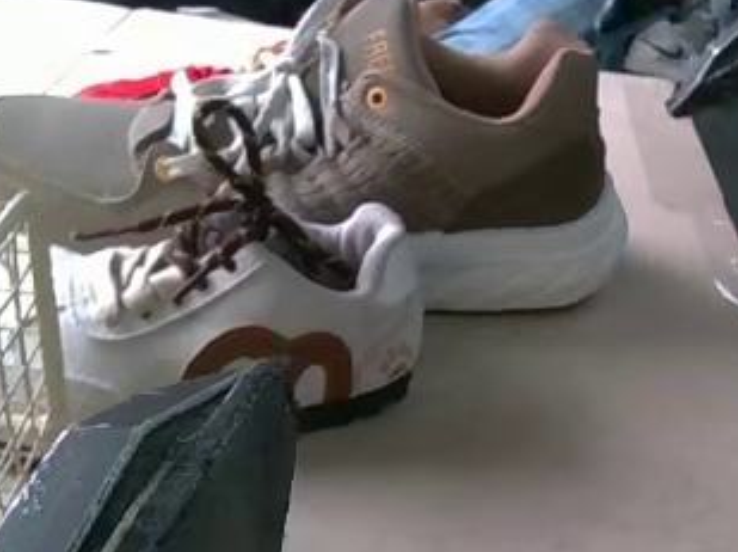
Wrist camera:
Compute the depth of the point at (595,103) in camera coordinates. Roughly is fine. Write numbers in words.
Three hundred fifty-six millimetres.
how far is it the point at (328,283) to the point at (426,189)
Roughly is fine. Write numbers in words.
Sixty-two millimetres.
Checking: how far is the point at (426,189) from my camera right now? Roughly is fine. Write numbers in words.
Three hundred forty-four millimetres.
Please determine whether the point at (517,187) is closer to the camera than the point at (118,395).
No.
